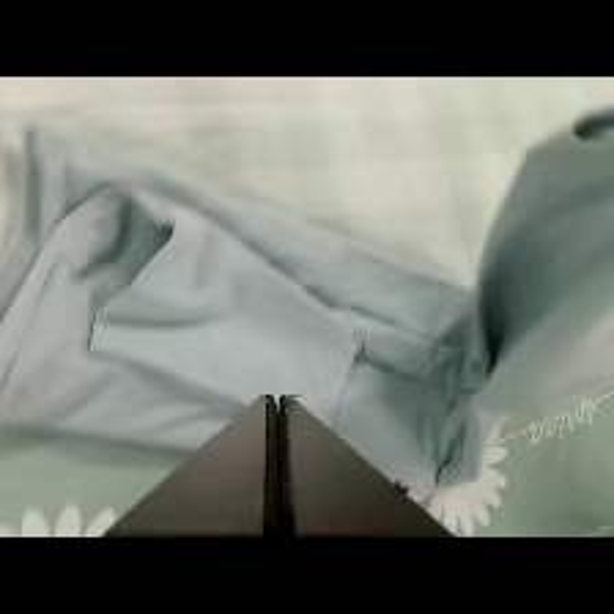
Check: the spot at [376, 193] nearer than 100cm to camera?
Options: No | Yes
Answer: Yes
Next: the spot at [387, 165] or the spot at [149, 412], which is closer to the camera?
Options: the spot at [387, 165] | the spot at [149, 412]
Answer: the spot at [149, 412]
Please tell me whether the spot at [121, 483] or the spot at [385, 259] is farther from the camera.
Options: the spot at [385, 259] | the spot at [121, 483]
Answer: the spot at [385, 259]
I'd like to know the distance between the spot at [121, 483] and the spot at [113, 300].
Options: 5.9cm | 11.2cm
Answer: 11.2cm
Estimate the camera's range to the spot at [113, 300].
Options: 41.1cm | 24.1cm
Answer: 41.1cm
